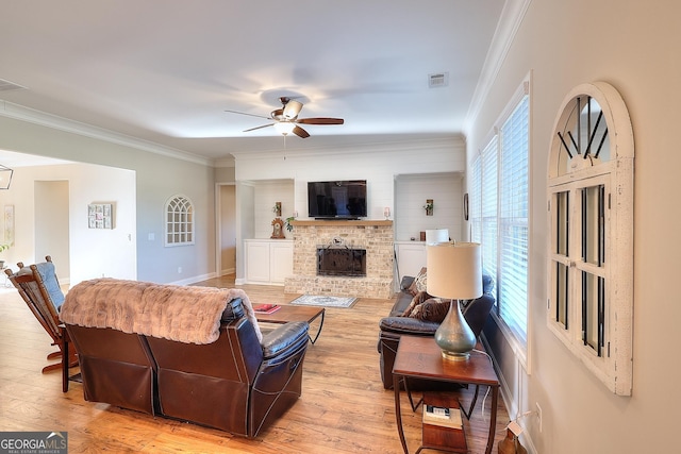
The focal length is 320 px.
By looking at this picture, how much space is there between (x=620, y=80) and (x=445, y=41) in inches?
74.6

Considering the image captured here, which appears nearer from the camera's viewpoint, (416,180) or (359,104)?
(359,104)

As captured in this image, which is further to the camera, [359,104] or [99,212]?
[99,212]

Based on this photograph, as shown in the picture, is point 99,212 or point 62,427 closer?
point 62,427

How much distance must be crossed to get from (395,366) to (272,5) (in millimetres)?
2452

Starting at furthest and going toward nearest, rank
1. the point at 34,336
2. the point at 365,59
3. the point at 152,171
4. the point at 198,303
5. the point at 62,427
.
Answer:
the point at 152,171, the point at 34,336, the point at 365,59, the point at 62,427, the point at 198,303

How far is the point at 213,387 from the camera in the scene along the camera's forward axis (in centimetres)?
201

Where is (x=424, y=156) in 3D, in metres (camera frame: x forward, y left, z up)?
(5.92, -1.54, 1.30)

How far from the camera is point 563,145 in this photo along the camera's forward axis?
1.44m

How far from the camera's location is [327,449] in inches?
78.7

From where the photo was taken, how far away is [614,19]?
1059mm

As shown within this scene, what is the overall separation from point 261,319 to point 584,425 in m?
2.66

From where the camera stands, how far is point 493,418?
172cm

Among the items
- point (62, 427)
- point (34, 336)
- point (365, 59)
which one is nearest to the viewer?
point (62, 427)

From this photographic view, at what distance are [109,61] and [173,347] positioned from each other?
104 inches

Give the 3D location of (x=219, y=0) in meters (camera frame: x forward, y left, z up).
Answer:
(2.11, 0.79, 1.49)

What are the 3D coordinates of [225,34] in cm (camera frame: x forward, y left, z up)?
(249, 90, 150)

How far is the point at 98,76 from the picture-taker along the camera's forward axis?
10.4ft

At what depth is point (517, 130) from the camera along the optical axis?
91.7 inches

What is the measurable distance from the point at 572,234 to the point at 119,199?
281 inches

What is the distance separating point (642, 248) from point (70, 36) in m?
3.73

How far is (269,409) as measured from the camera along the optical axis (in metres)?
2.15

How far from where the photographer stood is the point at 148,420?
2.27 m
